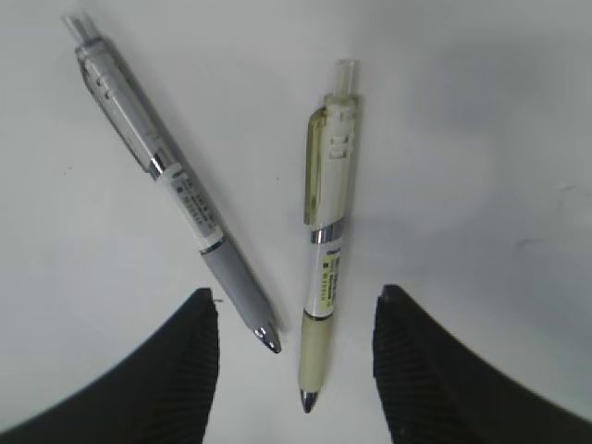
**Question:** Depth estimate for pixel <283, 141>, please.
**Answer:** 16.1 centimeters

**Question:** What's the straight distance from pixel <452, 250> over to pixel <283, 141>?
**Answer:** 7.2 centimeters

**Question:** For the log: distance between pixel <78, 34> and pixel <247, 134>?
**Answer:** 6.8 centimeters

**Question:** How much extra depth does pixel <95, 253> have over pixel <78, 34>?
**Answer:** 4.3 centimeters

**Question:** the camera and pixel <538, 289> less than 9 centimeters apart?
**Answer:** nope

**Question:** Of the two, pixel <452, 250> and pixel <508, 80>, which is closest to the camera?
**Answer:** pixel <508, 80>

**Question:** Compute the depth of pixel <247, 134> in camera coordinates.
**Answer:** 16.3 centimeters

